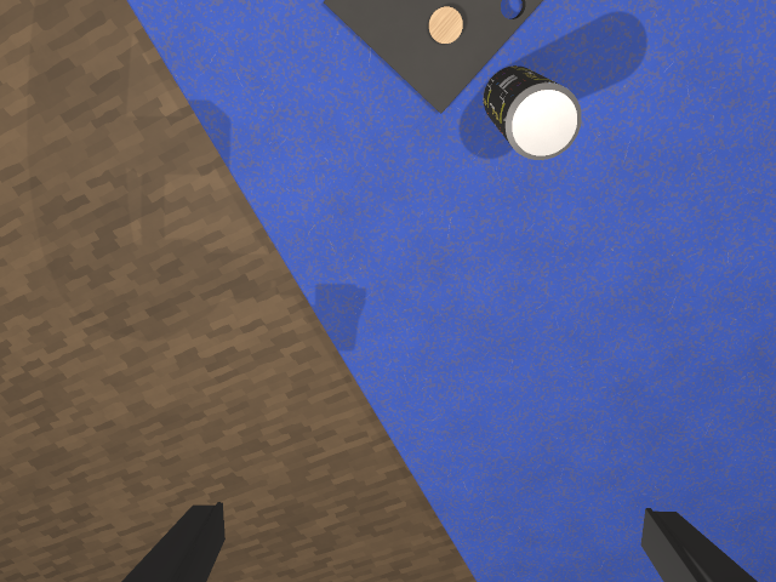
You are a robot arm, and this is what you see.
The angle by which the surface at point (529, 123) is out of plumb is 90°.
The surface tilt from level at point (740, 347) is 0°.
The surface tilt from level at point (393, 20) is 0°.
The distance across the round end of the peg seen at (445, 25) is 28 millimeters.
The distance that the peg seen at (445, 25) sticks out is 8 millimeters.
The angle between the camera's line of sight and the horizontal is 64°.
